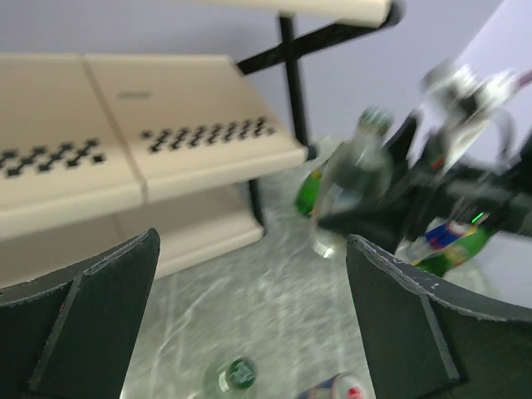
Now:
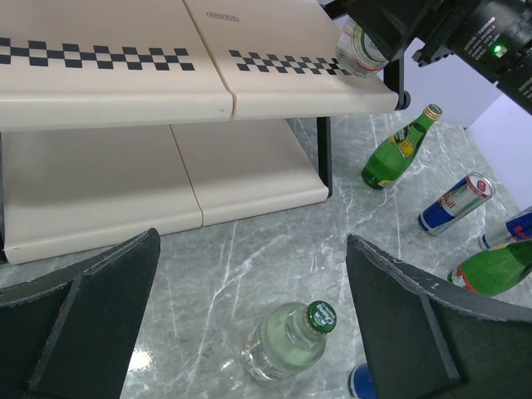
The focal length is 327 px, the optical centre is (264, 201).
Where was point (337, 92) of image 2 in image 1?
[248, 158]
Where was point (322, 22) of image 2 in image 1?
[234, 81]
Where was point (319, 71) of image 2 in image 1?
[232, 137]
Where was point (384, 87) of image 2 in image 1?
[293, 143]
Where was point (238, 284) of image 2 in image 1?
[181, 335]
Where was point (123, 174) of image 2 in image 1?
[56, 245]
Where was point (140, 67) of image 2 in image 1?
[50, 168]
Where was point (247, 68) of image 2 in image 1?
[158, 149]
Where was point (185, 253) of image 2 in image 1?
hidden
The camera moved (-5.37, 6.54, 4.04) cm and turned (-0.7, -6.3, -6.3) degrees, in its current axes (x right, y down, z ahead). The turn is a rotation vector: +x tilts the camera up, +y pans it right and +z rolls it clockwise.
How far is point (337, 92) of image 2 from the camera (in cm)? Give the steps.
In image 1: (248, 158)
Lens distortion: small
Corrected for the turn = (248, 158) rotated by (0.7, 6.3, 6.3) degrees = (289, 154)
Parallax in y = 154 - 92 = 62 px
Pixels from centre = 154 - 201 = -47 px
Depth = (focal length * move down - pixels from centre * move ahead) / parallax = (327 * 6.54 - (-47) * 4.04) / 62 = (2138.58 - (-189.88)) / 62 = 2328.46 / 62 = 37.6 cm
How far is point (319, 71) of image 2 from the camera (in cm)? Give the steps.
In image 1: (232, 137)
Lens distortion: small
Corrected for the turn = (232, 137) rotated by (0.7, 6.3, 6.3) degrees = (275, 132)
Parallax in y = 132 - 71 = 61 px
Pixels from centre = 132 - 201 = -69 px
Depth = (focal length * move down - pixels from centre * move ahead) / parallax = (327 * 6.54 - (-69) * 4.04) / 61 = (2138.58 - (-278.76)) / 61 = 2417.34 / 61 = 39.6 cm
